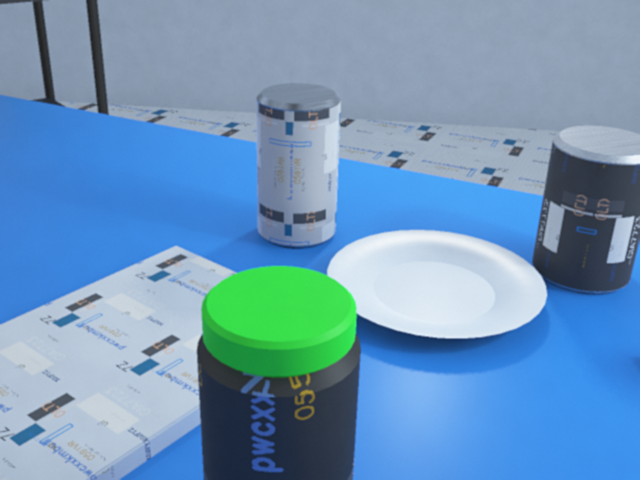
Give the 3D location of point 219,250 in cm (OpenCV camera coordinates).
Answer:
(-8.1, 0.9, 61.9)

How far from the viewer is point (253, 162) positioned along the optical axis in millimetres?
798

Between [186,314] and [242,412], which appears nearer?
[242,412]

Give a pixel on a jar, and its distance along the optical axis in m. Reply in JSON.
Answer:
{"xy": [278, 377], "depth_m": 0.265}

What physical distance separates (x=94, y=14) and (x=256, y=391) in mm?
1193

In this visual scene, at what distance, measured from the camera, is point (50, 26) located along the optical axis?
123.86 inches

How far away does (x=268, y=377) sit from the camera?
26.5 centimetres

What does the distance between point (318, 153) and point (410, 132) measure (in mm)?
2504

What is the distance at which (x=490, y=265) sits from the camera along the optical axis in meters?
0.588

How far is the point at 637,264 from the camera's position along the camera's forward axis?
61.7 centimetres

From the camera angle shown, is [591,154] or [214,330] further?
[591,154]

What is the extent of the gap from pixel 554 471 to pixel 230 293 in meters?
0.222

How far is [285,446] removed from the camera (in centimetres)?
27.3

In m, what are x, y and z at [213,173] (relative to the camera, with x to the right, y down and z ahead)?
(-0.107, -0.067, 0.767)

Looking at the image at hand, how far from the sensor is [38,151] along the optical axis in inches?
31.88

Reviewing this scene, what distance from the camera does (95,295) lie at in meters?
0.527

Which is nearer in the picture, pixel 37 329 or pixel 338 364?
pixel 338 364

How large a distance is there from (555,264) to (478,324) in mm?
100
